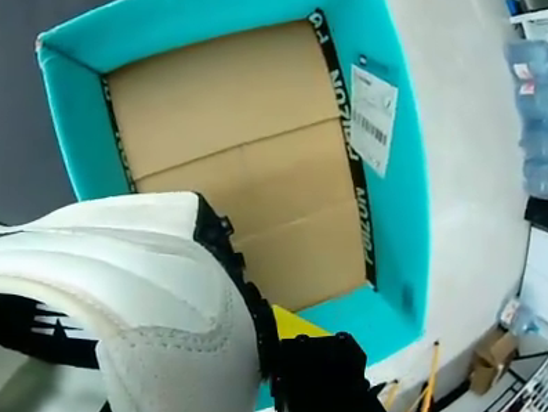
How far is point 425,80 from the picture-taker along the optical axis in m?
1.268

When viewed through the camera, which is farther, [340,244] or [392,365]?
[392,365]

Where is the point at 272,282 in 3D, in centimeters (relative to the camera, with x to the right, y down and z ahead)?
(-0.1, 10.6, 39.5)

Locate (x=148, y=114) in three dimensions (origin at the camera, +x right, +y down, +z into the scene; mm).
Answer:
(-144, -107, 305)

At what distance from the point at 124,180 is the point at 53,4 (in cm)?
28.0

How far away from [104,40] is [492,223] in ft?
7.347

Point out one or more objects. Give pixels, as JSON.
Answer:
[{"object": "shoe", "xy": [113, 307]}]

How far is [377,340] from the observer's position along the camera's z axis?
0.319m

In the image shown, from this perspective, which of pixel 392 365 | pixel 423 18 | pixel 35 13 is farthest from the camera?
pixel 392 365

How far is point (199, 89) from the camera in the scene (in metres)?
0.314

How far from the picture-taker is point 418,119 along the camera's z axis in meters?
0.227

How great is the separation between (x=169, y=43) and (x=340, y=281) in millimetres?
392

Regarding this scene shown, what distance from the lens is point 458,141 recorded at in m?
1.402

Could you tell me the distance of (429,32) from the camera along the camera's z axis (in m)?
1.219

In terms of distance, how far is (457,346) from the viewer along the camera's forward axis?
1.887 meters

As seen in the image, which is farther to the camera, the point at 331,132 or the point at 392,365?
the point at 392,365

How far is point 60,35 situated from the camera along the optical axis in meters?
0.144

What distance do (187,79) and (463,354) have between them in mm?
2871
